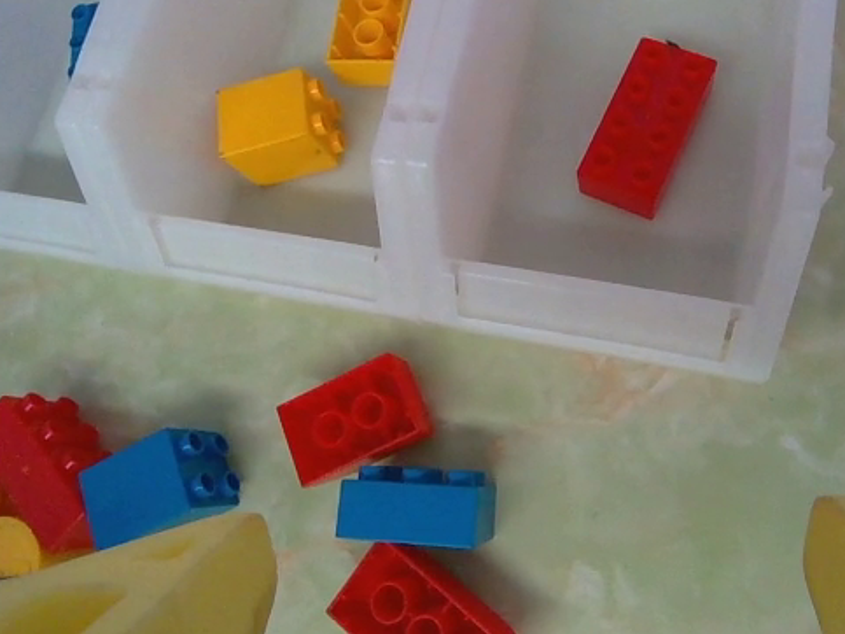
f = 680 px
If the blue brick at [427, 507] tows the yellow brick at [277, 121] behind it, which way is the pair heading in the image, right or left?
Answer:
Right
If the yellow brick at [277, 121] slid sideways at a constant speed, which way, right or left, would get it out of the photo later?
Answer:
Right
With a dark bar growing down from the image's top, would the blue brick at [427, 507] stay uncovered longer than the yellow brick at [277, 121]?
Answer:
Yes
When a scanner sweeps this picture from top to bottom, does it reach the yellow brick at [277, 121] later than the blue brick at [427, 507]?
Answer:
No
